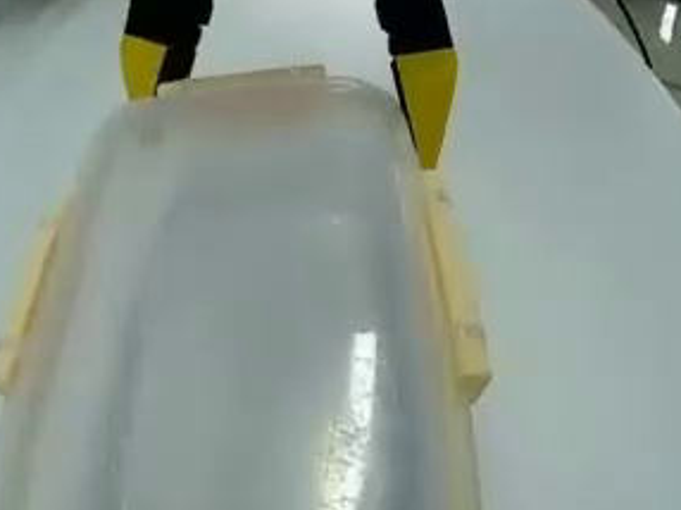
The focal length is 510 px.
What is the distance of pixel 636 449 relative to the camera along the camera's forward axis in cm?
15.9

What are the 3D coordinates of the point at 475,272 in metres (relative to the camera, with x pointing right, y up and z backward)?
(0.057, -0.006, -0.209)

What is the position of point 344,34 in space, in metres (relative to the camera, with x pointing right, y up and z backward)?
(0.009, 0.159, -0.342)

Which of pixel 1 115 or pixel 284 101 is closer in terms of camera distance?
pixel 284 101

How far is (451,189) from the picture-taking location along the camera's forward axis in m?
0.239

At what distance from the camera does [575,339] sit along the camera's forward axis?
0.188m

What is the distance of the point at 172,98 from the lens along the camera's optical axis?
0.551 feet

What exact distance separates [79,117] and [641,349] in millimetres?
343

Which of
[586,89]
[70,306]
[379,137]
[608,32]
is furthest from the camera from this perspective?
[608,32]

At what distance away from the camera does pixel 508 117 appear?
0.914ft

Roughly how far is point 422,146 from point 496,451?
0.106 metres

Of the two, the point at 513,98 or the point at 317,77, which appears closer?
the point at 317,77

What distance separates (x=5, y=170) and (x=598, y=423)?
34.4 cm

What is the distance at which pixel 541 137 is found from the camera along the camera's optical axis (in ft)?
0.879

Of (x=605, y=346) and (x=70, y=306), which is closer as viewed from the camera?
(x=70, y=306)

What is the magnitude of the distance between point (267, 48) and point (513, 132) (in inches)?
6.88

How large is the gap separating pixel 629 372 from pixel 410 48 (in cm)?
14.8

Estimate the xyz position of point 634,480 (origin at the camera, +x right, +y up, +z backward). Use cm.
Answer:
(11.5, -7.6, -15.1)

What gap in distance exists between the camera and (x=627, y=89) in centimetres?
31.1

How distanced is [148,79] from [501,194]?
6.54 inches

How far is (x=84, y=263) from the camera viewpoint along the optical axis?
12.7 centimetres

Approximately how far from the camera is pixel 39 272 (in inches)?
4.54

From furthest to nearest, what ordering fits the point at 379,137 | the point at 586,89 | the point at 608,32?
the point at 608,32
the point at 586,89
the point at 379,137
